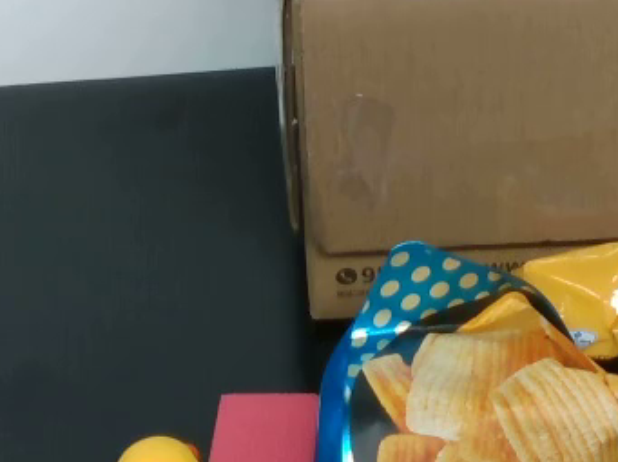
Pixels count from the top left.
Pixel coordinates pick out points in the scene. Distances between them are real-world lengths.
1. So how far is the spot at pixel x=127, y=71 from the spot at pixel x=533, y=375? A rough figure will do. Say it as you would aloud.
four hundred thirty-three millimetres
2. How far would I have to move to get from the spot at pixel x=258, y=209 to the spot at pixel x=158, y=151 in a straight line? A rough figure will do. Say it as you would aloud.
eighty-two millimetres
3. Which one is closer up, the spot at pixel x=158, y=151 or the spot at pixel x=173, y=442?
the spot at pixel x=173, y=442
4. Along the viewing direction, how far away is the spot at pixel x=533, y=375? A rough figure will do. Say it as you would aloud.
three hundred thirty-nine millimetres
